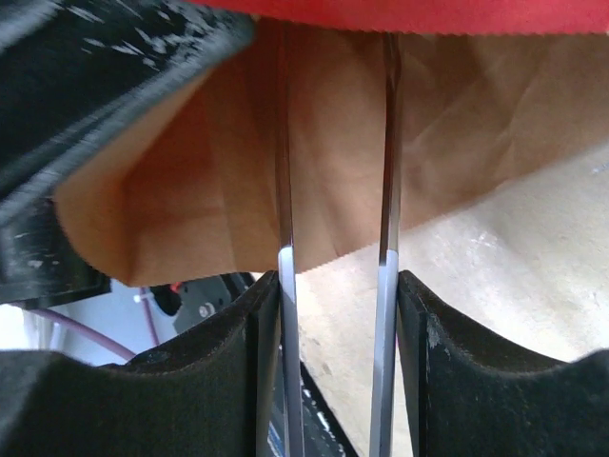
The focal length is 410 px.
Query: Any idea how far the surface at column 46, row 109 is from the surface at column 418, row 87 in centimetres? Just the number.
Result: 15.7
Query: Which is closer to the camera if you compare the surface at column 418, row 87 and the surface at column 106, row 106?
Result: surface at column 106, row 106
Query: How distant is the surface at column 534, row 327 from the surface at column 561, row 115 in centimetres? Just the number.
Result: 9.3
